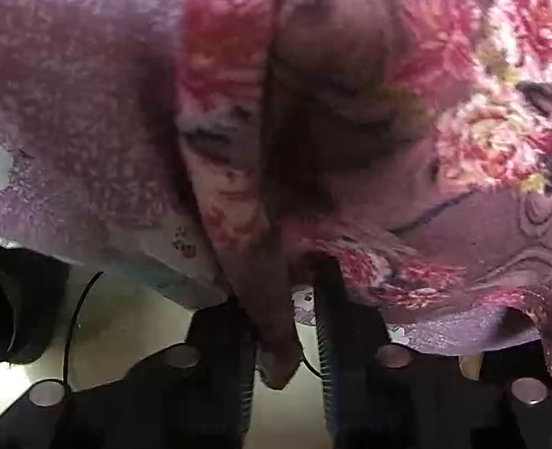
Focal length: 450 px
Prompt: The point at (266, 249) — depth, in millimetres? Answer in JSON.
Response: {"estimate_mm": 86}

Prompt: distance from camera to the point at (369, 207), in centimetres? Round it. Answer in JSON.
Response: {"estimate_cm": 9}

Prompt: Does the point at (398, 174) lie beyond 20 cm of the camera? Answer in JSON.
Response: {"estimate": false}

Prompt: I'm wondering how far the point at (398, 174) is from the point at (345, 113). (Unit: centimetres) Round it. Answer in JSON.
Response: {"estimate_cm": 2}

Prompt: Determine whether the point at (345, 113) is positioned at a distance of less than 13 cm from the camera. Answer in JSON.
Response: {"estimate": true}

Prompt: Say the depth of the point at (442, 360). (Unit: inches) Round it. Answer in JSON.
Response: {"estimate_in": 3}

